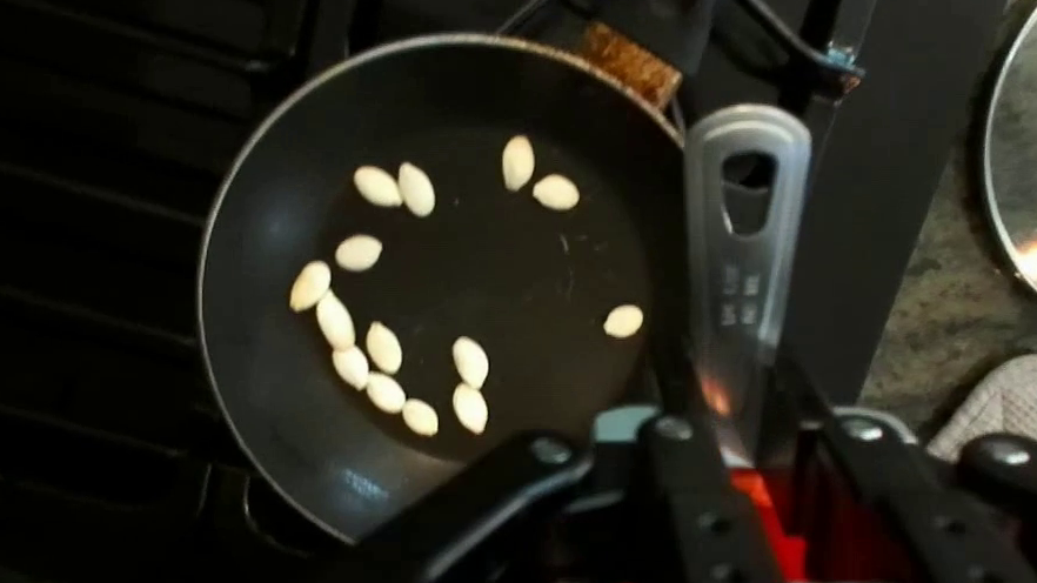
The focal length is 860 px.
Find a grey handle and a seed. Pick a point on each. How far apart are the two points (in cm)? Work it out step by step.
Grey handle: pixel (736, 261), depth ≈ 15.0 cm
Seed: pixel (313, 281), depth ≈ 35.9 cm
Difference in the image plane ≈ 13.3 cm
Depth difference = 35.9 - 15.0 = 20.9 cm
Total distance = √(difference in the image plane² + depth difference²) = √(13.3² + 20.9²) = 24.8 cm
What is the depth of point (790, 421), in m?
0.137
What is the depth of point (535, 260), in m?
0.354
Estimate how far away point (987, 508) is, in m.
0.114
